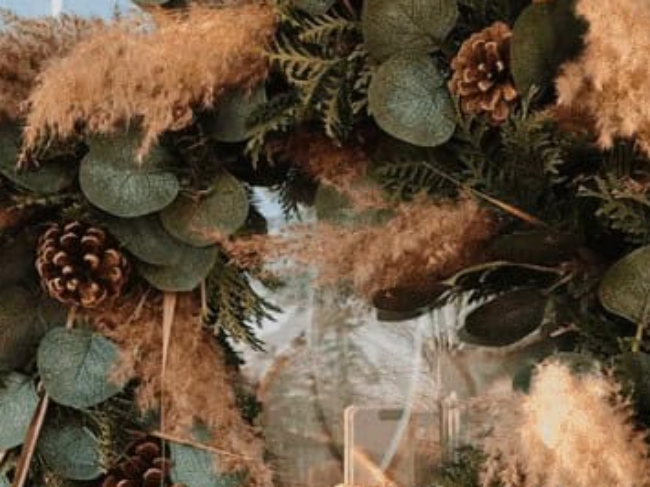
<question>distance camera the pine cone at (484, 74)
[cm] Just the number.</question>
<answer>78</answer>
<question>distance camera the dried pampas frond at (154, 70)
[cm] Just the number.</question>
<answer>76</answer>
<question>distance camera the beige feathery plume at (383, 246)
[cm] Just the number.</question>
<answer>82</answer>
